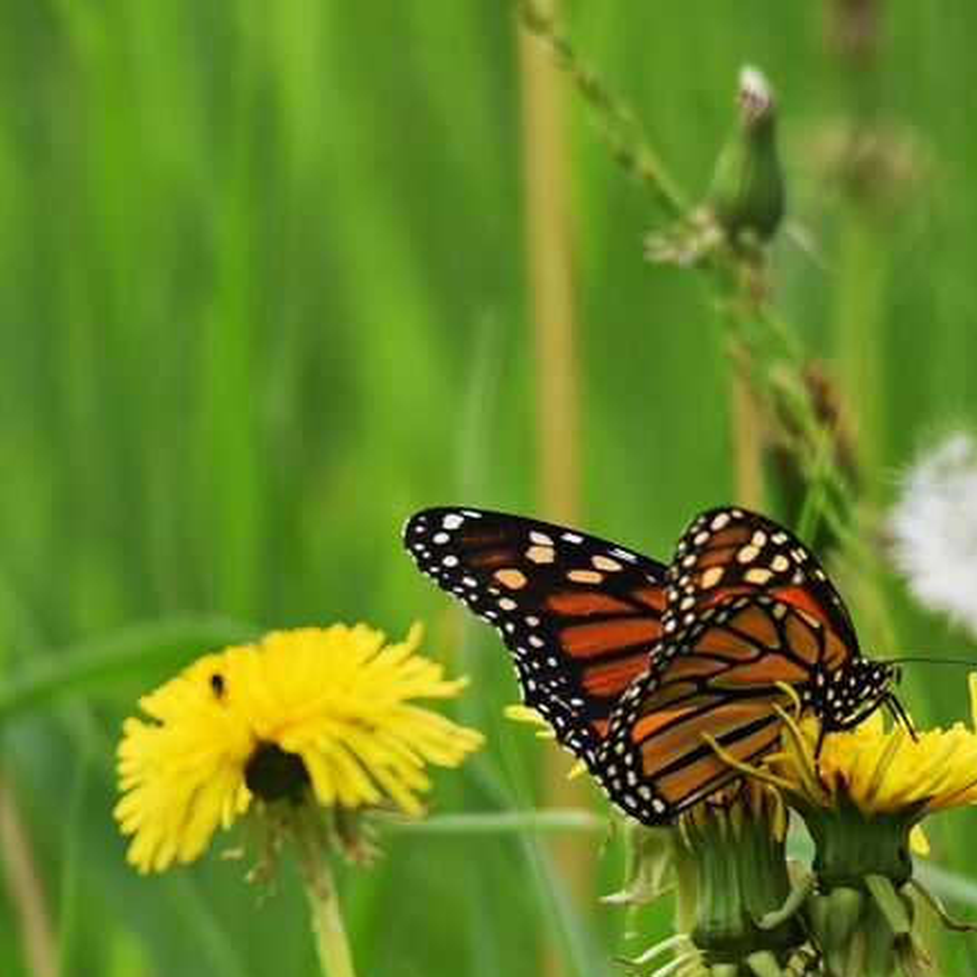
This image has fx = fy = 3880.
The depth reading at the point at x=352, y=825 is 40.6 centimeters.
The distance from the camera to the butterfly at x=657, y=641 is 43.6 centimeters.
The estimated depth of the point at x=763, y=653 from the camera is 42.9 centimeters.
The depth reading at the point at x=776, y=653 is 42.8 centimeters.
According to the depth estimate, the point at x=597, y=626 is 44.4 centimeters from the camera.
